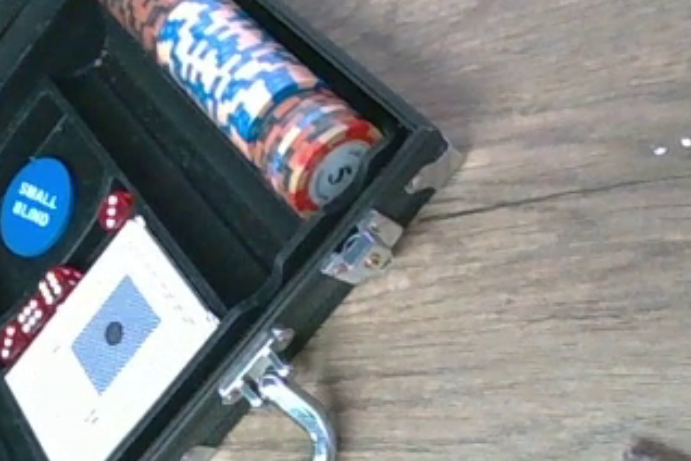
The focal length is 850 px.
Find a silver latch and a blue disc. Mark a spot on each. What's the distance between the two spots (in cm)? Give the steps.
Silver latch: pixel (366, 253), depth ~ 28.2 cm
Blue disc: pixel (38, 205), depth ~ 39.7 cm
Gap in the image plane ~ 14.4 cm
Depth gap = 39.7 - 28.2 = 11.5 cm
Distance = sqrt(gap in the image plane**2 + depth gap**2) = sqrt(14.4**2 + 11.5**2) = 18.4 cm
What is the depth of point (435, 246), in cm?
29.3
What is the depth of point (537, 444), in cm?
25.6
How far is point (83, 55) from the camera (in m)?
0.402
